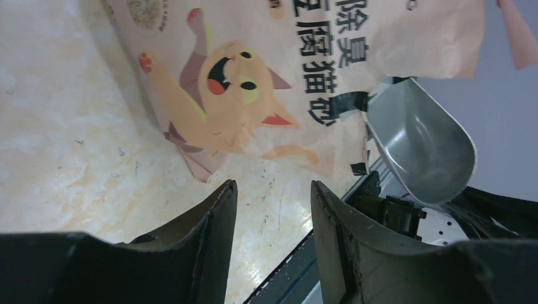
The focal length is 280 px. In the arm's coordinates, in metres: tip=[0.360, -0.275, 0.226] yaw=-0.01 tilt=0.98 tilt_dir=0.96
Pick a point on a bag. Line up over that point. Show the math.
Bag: at (264, 69)
Going straight down, the gripper lands at: (151, 151)
Error right in the image ≈ 0.047 m
Error up in the image ≈ 0.077 m
Image right, in the arm's axes = (cos(yaw), sin(yaw)) = (cos(-0.01), sin(-0.01)) = (1.000, -0.010)
Image up, in the arm's axes = (-sin(yaw), cos(yaw)) = (0.010, 1.000)
Move = error right × image right + error up × image up = 0.047 × (1.000, -0.010) + 0.077 × (0.010, 1.000) = (0.048, 0.077) m
New position = tip + move = (0.360, -0.275) + (0.048, 0.077) = (0.408, -0.198) m
Length of the move = √(0.048² + 0.077²) = 0.091 m
Lined up to begin with (within 0.02 m)? 0.091 ≥ 0.02, so no
